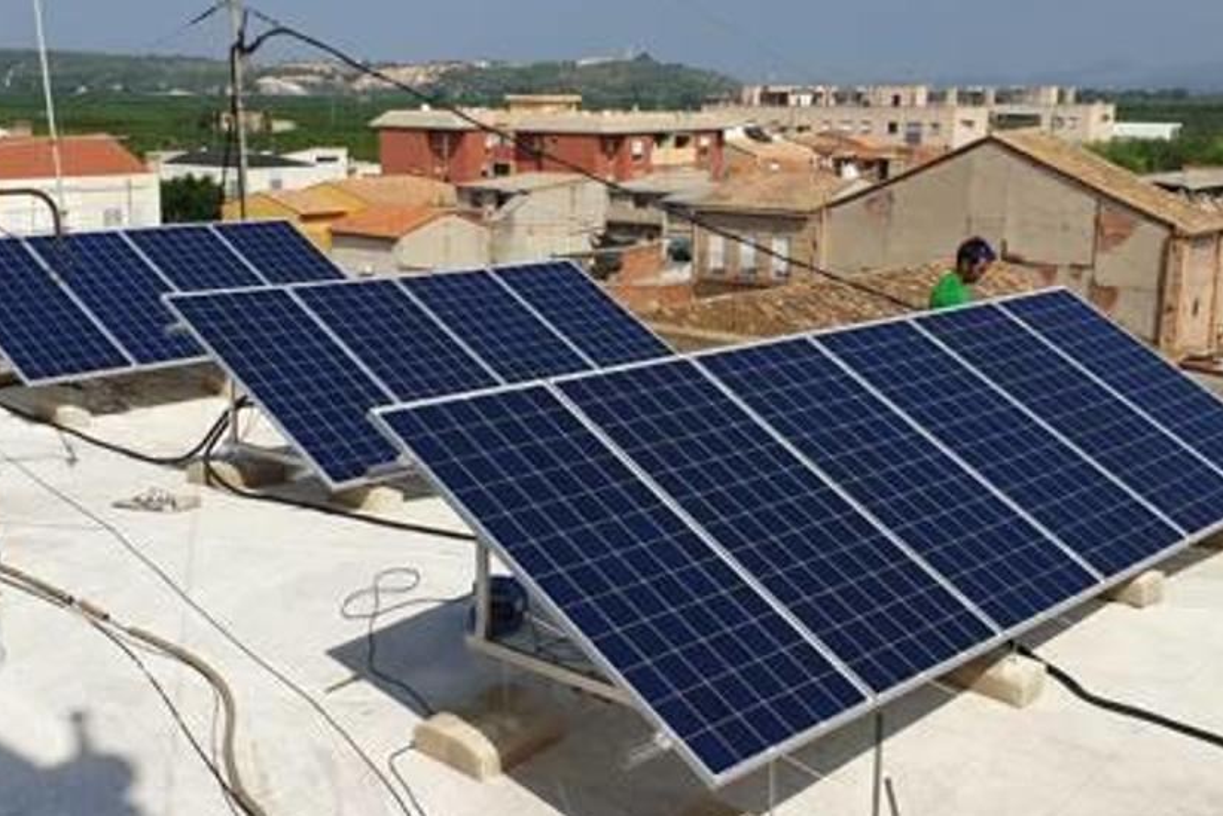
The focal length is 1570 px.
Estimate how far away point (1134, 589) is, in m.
10.016
